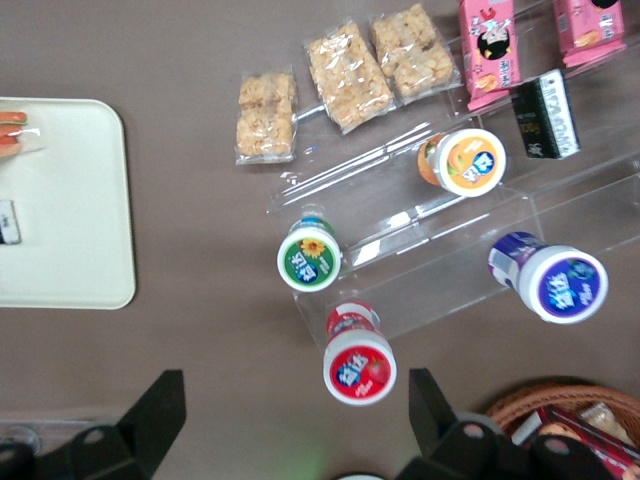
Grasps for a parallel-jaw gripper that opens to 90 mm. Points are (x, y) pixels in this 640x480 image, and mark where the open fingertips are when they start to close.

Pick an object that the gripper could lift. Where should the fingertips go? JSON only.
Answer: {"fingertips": [[500, 124], [577, 106]]}

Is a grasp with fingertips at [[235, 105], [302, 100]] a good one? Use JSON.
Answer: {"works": true}

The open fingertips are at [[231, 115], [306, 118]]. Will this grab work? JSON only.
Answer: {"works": true}

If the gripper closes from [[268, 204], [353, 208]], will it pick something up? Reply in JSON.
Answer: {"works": false, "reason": "slips"}

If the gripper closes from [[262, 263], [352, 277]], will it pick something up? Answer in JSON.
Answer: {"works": true}

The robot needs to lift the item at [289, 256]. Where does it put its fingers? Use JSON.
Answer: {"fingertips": [[270, 246], [349, 259]]}

